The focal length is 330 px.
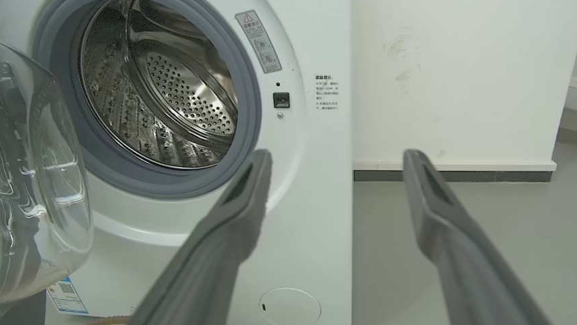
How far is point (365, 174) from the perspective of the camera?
114.7 cm

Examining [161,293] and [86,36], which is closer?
[161,293]

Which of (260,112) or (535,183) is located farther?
(535,183)

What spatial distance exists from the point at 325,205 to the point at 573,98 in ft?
4.778

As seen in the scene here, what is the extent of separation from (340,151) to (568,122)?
139.2cm

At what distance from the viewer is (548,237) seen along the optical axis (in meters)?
0.827

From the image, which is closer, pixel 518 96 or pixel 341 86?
pixel 341 86

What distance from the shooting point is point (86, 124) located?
0.596 m

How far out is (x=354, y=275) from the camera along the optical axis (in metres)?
0.807

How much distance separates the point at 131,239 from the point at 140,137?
18.3cm

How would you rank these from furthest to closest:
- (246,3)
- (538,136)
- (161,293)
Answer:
(538,136), (246,3), (161,293)

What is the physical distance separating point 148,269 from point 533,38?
110.9 centimetres

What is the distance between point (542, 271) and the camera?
73.8cm

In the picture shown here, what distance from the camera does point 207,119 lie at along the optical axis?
3.041 ft

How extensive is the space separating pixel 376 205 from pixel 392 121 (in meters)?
0.274

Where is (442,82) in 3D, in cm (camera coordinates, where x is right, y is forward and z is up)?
(46.4, 95.8, 24.2)

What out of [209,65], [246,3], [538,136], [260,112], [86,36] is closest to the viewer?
[246,3]

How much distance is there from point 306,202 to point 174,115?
1.820 ft

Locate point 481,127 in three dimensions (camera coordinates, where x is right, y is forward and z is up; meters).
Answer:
(0.611, 1.000, 0.109)

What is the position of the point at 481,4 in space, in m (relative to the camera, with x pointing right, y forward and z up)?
(0.527, 0.835, 0.435)

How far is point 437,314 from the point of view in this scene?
687mm

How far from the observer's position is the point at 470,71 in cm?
92.6

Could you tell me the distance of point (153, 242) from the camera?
0.612m
